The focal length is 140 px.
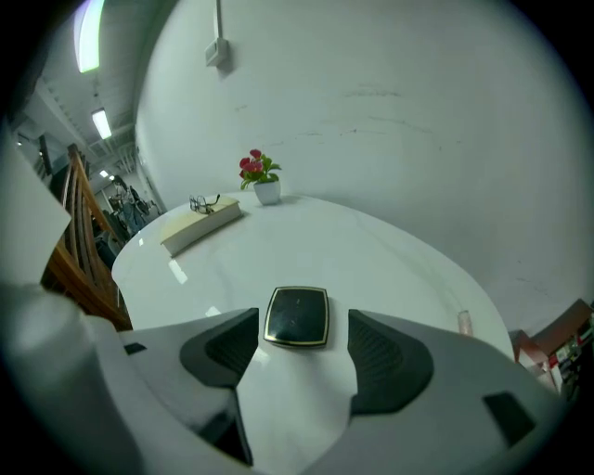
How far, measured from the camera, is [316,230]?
0.948ft

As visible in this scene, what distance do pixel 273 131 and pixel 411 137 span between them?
37.6cm

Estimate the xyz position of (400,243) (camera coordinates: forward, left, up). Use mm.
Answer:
(226, -191, -5)

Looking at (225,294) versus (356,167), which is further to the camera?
(356,167)

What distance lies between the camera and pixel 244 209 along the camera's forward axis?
429 mm

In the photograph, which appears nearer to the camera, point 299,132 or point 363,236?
point 363,236

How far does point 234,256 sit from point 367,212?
0.347 meters

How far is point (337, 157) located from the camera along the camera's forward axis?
32.3 cm

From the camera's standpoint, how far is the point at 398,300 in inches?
5.91

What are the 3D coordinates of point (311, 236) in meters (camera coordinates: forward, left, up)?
(0.277, -0.027, 0.010)

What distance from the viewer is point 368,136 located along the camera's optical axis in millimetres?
254

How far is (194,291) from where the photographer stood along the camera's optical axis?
199 millimetres

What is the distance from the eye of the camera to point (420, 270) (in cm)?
17.4

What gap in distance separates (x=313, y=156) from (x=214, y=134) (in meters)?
0.509

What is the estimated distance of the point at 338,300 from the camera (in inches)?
6.59

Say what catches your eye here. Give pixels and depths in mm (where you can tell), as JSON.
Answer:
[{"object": "tan book", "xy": [200, 225], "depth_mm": 310}, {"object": "plain grey wall", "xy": [390, 112]}, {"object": "white table", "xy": [371, 251], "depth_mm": 222}, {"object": "small pale pink tube", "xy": [463, 322]}]

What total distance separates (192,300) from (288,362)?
178 mm

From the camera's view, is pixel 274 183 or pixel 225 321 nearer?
pixel 225 321
